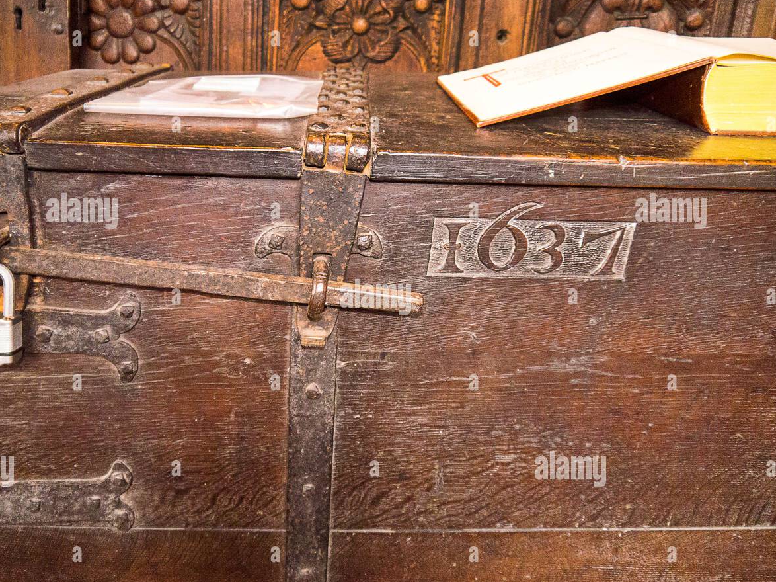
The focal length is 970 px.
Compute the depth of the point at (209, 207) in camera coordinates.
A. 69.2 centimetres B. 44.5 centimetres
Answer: A
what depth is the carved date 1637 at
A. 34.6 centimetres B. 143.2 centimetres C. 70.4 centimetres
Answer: C
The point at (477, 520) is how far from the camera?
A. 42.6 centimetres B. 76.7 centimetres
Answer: B
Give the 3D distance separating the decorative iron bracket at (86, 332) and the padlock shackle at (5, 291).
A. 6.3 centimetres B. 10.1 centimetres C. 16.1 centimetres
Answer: A
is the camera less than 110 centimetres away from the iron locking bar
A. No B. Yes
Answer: B
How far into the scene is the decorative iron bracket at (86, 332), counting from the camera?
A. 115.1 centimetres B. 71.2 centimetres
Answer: B
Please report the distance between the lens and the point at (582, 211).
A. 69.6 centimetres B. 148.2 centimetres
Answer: A
